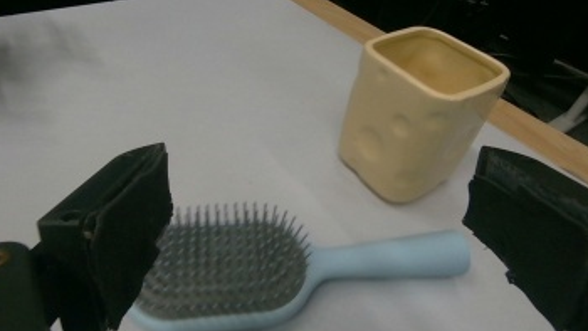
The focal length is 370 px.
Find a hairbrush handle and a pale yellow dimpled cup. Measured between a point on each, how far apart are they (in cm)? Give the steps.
Hairbrush handle: at (422, 256), depth ≈ 24.4 cm
Pale yellow dimpled cup: at (422, 131), depth ≈ 24.1 cm
Difference in the image plane ≈ 8.3 cm
Depth difference = 24.4 - 24.1 = 0.3 cm
Distance = √(difference in the image plane² + depth difference²) = √(8.3² + 0.3²) = 8.3 cm
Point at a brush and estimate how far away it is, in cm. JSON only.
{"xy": [236, 274], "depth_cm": 21.6}
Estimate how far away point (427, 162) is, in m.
0.26
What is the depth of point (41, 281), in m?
0.06
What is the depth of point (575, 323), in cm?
6.6
